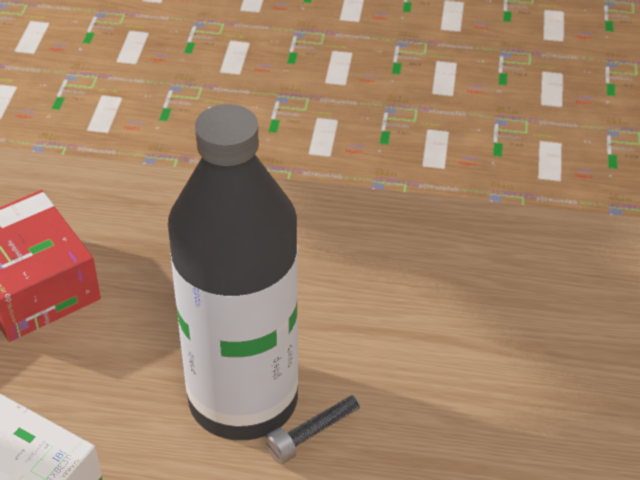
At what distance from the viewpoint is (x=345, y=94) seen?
1.94 m

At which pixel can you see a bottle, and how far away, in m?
(235, 282), 0.612 m

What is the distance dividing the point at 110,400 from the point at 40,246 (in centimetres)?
10.9

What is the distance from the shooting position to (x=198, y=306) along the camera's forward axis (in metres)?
0.63

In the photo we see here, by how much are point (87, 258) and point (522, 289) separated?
0.915ft

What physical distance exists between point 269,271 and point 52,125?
1.34 meters

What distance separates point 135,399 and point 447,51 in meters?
1.39

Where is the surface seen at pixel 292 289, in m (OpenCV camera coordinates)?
(-0.015, 0.026, 0.647)

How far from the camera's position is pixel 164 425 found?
71.8 cm

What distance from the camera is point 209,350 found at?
2.150 feet

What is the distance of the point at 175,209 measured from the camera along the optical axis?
61.8cm

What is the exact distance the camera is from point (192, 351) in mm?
668

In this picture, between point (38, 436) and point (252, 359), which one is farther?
point (252, 359)

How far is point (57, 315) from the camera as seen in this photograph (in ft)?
2.53

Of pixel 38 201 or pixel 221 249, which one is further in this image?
pixel 38 201

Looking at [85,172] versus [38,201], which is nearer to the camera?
[38,201]

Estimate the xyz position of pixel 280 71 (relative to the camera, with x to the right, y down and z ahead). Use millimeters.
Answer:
(-64, -273, 1981)

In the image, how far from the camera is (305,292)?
0.79 meters
